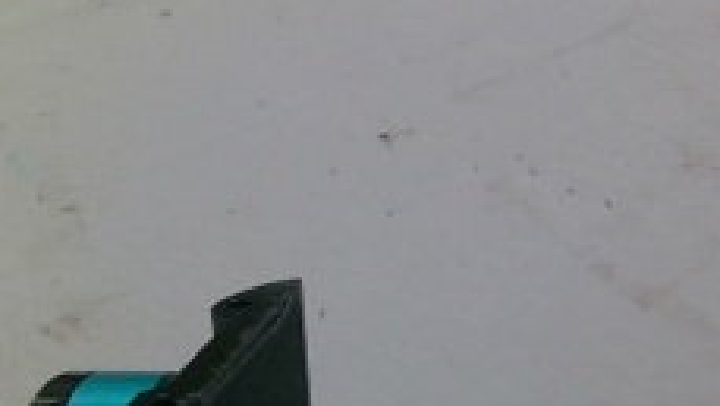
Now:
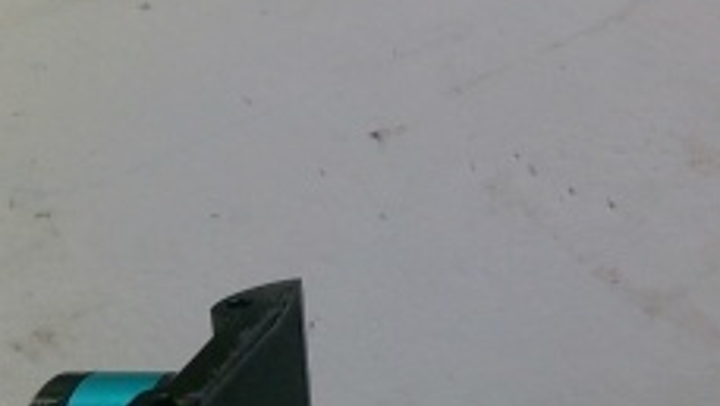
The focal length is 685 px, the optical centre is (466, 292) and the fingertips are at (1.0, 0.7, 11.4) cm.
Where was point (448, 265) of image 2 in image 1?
[451, 259]
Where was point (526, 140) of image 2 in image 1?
[528, 142]
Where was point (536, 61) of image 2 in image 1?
[538, 68]
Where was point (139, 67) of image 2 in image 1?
[160, 71]
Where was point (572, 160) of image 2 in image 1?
[571, 161]
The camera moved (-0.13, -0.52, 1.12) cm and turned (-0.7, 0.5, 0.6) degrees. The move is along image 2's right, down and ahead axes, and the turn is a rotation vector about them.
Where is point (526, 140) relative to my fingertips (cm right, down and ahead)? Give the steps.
Same point in image 1: (528, 142)
Lens distortion: small
Without the rotation = (528, 142) rotated by (0.7, -0.5, -0.6) degrees = (521, 133)
Parallax in y = 133 - 140 = -7 px, too small to triangulate
Estimated depth: about 25.1 cm
Right of the camera = (x - centre x) * depth / focal length = (526 - 466) * 25.1 / 685 = 2.2 cm
Down from the camera = (y - centre y) * depth / focal length = (140 - 292) * 25.1 / 685 = -5.6 cm
Offset = (right, down, depth) - fingertips = (2.2, -5.6, 25.1) - (1.0, 0.7, 11.4) = (1.2, -6.3, 13.7) cm
Would closing now pinch that exact spot? no
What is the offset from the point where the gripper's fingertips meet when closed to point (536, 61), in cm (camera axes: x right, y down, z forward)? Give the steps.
Same point in image 1: (538, 68)
Lens distortion: small
Without the rotation = (538, 68) rotated by (0.7, -0.5, -0.6) degrees = (530, 58)
Parallax in x = 530 - 536 = -6 px, too small to triangulate
Estimated depth: about 28.7 cm
Right of the camera = (x - centre x) * depth / focal length = (536 - 466) * 28.7 / 685 = 2.9 cm
Down from the camera = (y - centre y) * depth / focal length = (61 - 292) * 28.7 / 685 = -9.7 cm
Offset = (right, down, depth) - fingertips = (2.9, -9.7, 28.7) - (1.0, 0.7, 11.4) = (1.9, -10.4, 17.3) cm
Would closing now pinch that exact spot? no
